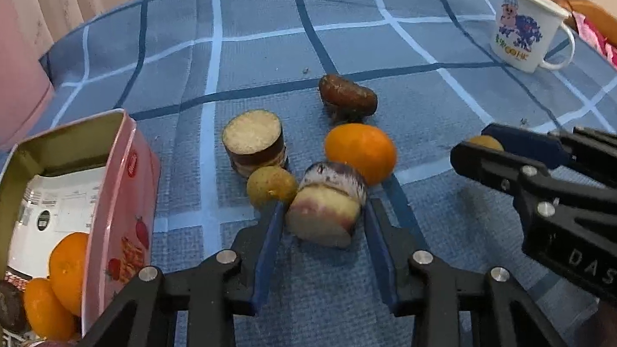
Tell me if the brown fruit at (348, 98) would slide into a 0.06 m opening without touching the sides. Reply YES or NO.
YES
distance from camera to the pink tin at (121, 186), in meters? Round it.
0.11 m
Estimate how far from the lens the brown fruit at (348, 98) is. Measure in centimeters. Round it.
17 cm
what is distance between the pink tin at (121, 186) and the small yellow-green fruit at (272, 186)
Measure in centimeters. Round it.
8 cm
